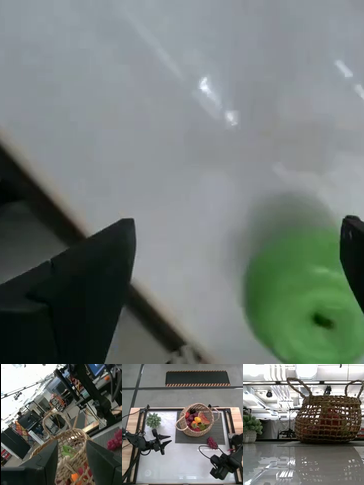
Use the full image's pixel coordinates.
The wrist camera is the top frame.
Is the green apple located at [309, 316] still farther away than 20mm along the line the tool tip is pointing? Yes
According to the camera on the gripper, do we move up or down to point at the green apple located at [309, 316]? down
how much do we shift the wrist sideways to center the fingers on the green apple located at [309, 316]
I need it in mm. Just the number. Positive means right. +40
